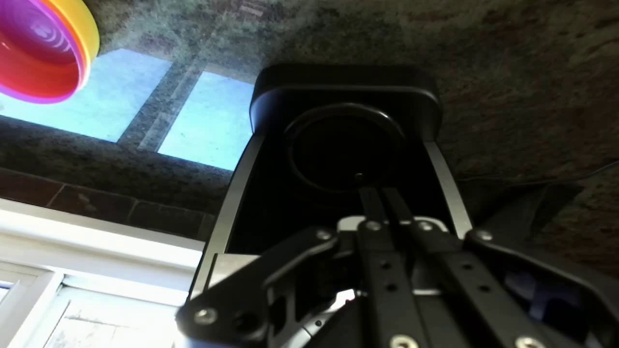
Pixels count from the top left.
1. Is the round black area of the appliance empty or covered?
It looks empty
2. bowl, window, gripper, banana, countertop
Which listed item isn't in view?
banana
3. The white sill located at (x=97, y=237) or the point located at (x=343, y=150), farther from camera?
white sill
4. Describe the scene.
A black appliance with silver edges stands on a dark, mottled countertop, with a black gripper in front of it. Colourful nested bowls or cups sit at the upper left. A white-framed window is at the lower left, and bright light reflects off the counter.
